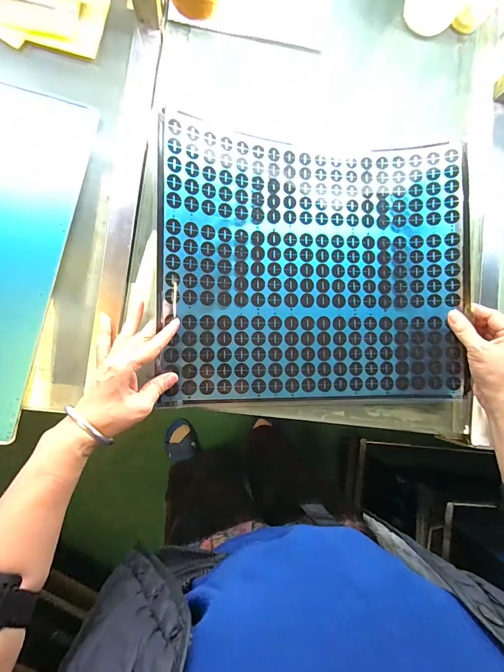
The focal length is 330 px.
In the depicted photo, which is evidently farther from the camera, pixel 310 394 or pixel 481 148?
pixel 481 148

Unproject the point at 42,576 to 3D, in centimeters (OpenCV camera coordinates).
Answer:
(-17.3, 19.8, 27.2)

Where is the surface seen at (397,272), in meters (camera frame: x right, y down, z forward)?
(0.197, -0.086, 0.446)

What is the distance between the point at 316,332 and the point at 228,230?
170mm

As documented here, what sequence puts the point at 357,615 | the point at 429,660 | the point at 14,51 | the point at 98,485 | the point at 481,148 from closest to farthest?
1. the point at 429,660
2. the point at 357,615
3. the point at 14,51
4. the point at 481,148
5. the point at 98,485

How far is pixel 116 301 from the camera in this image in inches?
15.45

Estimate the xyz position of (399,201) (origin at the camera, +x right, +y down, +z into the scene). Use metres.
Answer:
(0.201, -0.183, 0.449)

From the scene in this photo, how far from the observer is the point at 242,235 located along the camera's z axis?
1.364 ft

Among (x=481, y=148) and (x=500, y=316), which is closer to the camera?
(x=500, y=316)

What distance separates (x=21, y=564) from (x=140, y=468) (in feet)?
3.151

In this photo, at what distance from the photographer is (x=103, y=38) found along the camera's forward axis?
1.357ft

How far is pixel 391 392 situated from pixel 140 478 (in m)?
1.002

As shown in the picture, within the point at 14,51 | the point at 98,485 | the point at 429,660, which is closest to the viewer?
the point at 429,660

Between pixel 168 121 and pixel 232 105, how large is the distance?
12.8 cm

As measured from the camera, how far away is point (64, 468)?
29.2cm

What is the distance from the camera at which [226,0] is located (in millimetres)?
424

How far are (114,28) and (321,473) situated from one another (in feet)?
3.756

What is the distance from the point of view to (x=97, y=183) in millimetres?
402

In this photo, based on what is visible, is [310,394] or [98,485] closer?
[310,394]

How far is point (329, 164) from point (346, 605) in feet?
1.526

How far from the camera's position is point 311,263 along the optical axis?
16.96 inches

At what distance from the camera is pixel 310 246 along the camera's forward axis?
43.2 centimetres

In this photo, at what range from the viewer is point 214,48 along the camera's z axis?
0.439 meters
